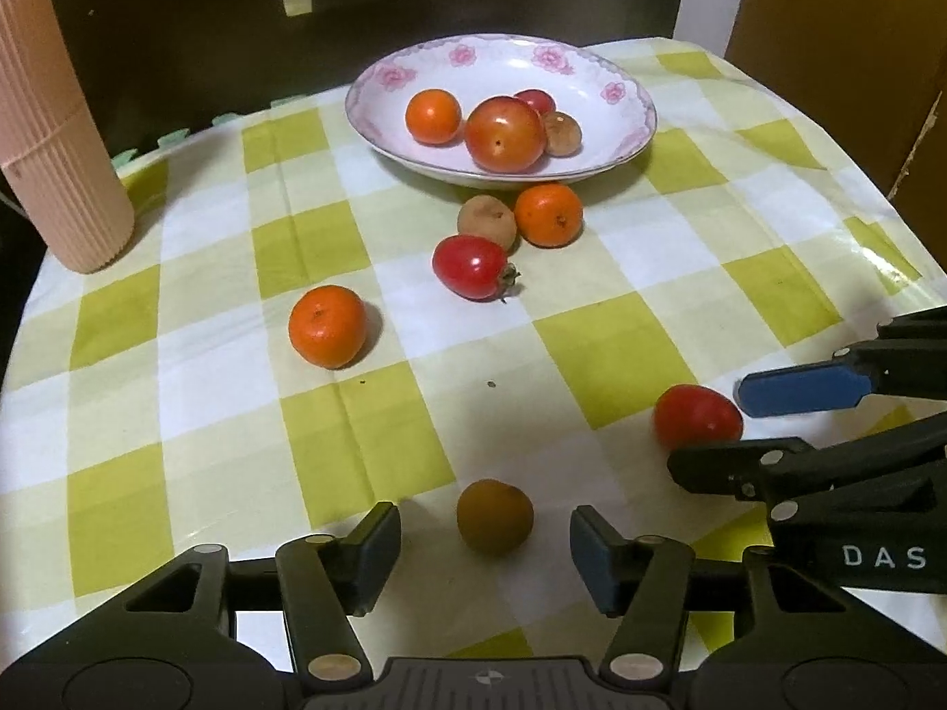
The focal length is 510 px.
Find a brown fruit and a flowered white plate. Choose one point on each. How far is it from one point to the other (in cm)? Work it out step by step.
Brown fruit: pixel (488, 218), depth ~ 22.6 cm
Flowered white plate: pixel (613, 110), depth ~ 28.9 cm
Gap across the image ~ 13.3 cm
Depth gap = 28.9 - 22.6 = 6.3 cm
Distance = sqrt(gap across the image**2 + depth gap**2) = sqrt(13.3**2 + 6.3**2) = 14.7 cm
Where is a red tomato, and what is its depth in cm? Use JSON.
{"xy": [689, 415], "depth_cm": 18.5}
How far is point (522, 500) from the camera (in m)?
0.165
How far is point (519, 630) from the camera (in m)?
0.161
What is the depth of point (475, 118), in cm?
24.0
